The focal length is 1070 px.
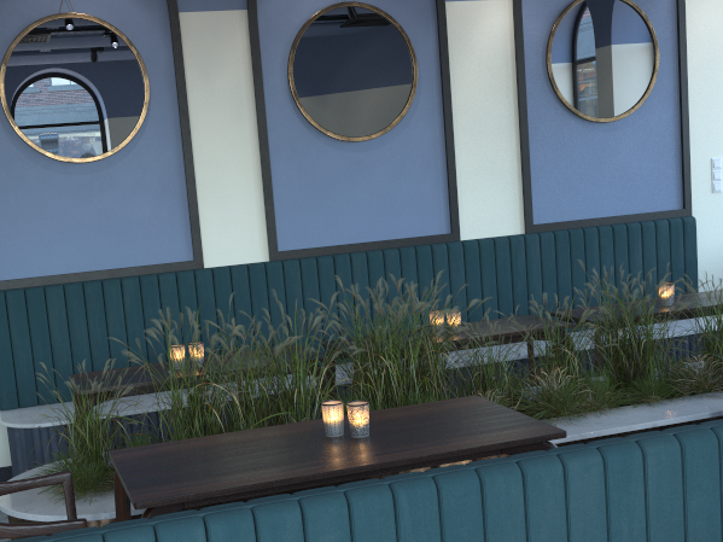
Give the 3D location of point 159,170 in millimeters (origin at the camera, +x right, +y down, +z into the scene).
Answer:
(-1214, -602, 6433)

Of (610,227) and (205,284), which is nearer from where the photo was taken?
(205,284)

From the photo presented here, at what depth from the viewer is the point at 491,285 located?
7.14 meters

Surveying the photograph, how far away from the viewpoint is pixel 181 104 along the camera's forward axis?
6.43 meters

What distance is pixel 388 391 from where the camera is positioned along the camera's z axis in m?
4.85

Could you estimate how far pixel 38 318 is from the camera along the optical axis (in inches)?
243

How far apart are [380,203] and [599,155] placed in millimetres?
1616

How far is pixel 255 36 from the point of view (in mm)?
6556

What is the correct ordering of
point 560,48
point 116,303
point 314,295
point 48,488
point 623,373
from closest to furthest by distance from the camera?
point 48,488 < point 623,373 < point 116,303 < point 314,295 < point 560,48

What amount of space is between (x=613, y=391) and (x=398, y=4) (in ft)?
9.57

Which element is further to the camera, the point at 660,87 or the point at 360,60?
the point at 660,87

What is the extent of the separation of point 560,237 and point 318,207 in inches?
66.8

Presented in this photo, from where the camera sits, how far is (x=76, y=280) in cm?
628

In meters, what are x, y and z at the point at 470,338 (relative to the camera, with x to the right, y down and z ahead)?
(0.52, 0.32, 5.12)

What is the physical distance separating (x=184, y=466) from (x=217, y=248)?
127 inches

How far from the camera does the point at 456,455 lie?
136 inches

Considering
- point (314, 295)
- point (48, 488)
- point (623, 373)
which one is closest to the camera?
point (48, 488)

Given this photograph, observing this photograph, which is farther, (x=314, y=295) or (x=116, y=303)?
(x=314, y=295)

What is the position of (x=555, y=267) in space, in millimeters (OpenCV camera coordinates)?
(1308, -21, 7306)

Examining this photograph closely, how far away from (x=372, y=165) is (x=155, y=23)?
5.25ft

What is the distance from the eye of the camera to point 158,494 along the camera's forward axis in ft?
10.4

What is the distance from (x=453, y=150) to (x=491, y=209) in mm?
485

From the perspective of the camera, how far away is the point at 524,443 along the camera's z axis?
3.52 m
